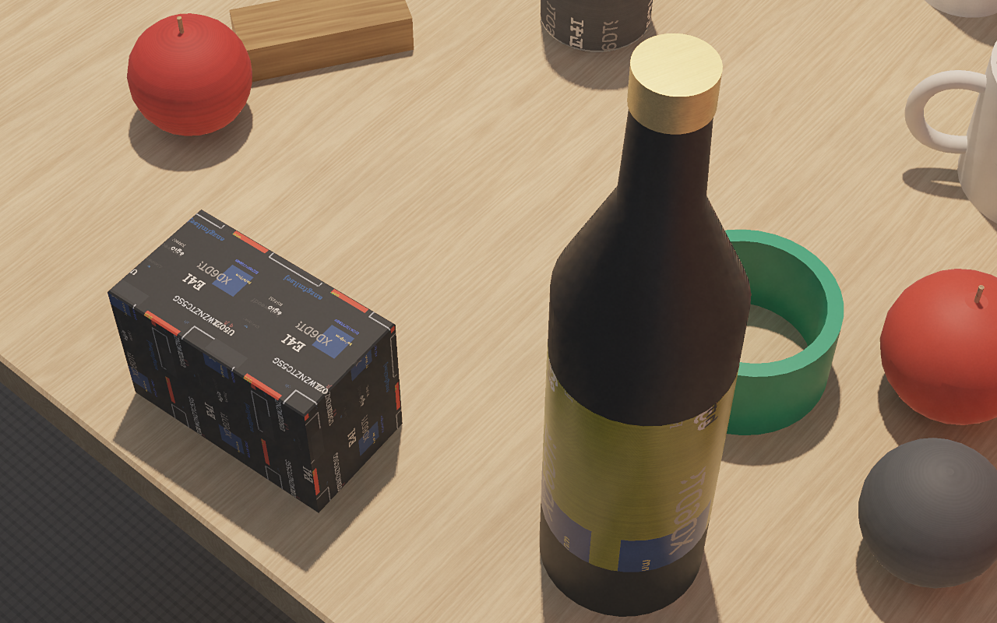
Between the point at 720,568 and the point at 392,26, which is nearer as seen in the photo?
the point at 720,568

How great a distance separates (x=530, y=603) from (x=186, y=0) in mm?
457

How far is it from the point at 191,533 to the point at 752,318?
30.2 centimetres

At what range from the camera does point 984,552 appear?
72.9 cm

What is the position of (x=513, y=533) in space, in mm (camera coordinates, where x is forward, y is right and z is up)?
(786, 7, -103)

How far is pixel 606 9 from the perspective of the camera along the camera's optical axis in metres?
0.961

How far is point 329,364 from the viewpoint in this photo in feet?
2.453

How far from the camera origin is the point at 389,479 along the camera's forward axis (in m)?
0.805

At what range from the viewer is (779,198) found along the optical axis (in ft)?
3.017

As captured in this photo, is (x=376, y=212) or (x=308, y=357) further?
(x=376, y=212)

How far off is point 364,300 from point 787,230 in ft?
0.754

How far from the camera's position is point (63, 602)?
4.757 feet

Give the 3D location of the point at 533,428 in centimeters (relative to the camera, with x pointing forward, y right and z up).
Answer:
(82.3, 1.7, -5.7)

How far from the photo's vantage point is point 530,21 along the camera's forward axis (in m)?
1.009

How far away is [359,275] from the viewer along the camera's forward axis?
0.884 meters

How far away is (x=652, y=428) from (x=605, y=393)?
0.084ft
